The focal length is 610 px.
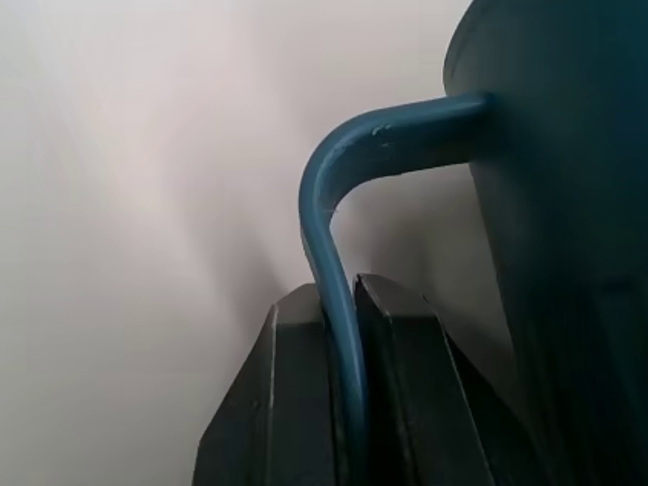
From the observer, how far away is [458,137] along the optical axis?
84 millimetres

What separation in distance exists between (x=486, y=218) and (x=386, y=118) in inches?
0.80

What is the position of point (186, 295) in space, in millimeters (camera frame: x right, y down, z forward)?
(-28, 11, 122)

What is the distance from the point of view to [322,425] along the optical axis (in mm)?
60

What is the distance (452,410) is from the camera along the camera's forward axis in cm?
6.2

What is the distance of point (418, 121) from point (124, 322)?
0.072 metres

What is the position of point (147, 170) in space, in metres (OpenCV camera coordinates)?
(-0.040, -0.016, 0.135)

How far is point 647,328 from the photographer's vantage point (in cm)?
6.3

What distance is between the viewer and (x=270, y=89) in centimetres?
14.3

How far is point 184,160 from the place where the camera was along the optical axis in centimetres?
13.6

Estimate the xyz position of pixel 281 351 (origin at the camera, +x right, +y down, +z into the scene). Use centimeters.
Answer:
(-0.5, 1.2, 6.8)

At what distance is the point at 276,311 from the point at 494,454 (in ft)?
0.101

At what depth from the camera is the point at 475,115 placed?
0.263 feet

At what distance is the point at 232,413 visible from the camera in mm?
63

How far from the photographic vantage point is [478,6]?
0.265 feet
